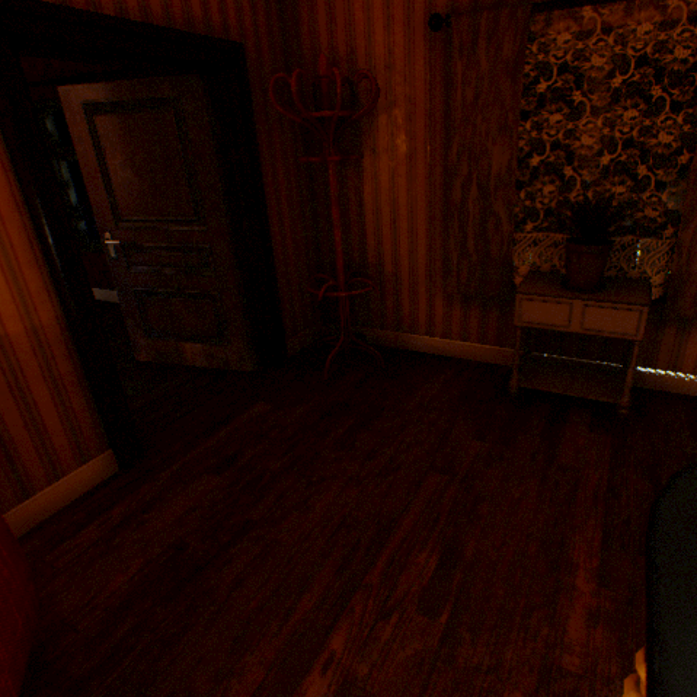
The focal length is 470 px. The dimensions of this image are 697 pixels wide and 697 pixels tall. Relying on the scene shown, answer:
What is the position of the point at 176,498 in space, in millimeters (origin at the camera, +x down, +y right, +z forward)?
(858, -965, 2745)

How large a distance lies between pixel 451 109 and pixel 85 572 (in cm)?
353

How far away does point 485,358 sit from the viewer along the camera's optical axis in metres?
3.99

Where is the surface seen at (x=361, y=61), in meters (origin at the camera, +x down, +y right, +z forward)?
(-2.19, 0.12, 3.59)

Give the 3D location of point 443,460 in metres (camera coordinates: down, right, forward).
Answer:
(0.69, 0.60, 2.83)

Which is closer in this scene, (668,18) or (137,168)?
(668,18)

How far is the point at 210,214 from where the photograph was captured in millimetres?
3686

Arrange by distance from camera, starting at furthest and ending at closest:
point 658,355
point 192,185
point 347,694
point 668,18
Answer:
point 192,185 → point 658,355 → point 668,18 → point 347,694

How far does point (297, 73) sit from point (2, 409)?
2.56m

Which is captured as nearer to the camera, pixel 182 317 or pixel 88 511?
pixel 88 511

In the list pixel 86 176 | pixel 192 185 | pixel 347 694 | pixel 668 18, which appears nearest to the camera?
pixel 347 694

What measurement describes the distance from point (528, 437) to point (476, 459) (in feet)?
1.43

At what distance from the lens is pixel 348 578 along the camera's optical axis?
2125 millimetres

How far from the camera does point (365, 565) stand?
2.18 metres

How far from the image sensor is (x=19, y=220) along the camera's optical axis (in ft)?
7.82

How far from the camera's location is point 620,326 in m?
2.76

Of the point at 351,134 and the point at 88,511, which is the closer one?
the point at 88,511

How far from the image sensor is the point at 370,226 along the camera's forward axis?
13.4 feet

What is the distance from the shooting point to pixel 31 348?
2511mm

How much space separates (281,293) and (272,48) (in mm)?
1876

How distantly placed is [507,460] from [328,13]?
3.50m

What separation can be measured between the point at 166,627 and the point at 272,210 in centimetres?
300

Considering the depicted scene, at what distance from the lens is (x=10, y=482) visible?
2.52 m
